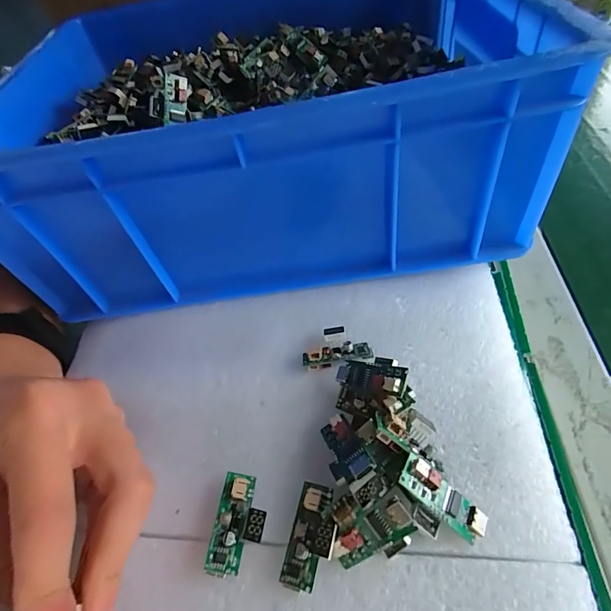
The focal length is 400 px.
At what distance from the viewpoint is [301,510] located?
0.591ft

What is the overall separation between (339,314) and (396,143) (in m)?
0.106

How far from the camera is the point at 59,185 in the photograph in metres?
0.189

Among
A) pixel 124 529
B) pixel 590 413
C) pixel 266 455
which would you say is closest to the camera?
pixel 124 529

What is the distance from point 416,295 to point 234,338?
0.115 meters

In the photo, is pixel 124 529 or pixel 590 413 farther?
pixel 590 413

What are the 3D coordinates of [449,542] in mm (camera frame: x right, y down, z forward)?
(59, 95, 171)

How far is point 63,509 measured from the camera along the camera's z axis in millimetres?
144

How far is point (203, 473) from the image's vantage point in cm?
20.3

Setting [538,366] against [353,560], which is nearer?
[353,560]

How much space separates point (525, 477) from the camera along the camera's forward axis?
180 millimetres

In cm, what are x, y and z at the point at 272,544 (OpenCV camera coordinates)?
(-1.4, 10.2, 18.0)

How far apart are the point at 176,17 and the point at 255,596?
0.415 metres

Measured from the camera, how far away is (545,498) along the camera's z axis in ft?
0.572

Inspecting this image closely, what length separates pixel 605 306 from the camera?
26.9cm

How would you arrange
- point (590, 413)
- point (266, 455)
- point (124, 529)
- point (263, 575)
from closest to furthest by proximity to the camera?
1. point (124, 529)
2. point (263, 575)
3. point (266, 455)
4. point (590, 413)

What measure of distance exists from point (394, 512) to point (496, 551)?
0.155ft

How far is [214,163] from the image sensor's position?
0.184m

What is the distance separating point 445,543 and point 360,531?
0.036m

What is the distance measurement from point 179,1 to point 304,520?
39.9 cm

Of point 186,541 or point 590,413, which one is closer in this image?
point 186,541

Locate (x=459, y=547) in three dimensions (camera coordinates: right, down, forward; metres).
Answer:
(0.062, 0.097, 0.169)

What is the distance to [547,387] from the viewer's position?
0.235 metres
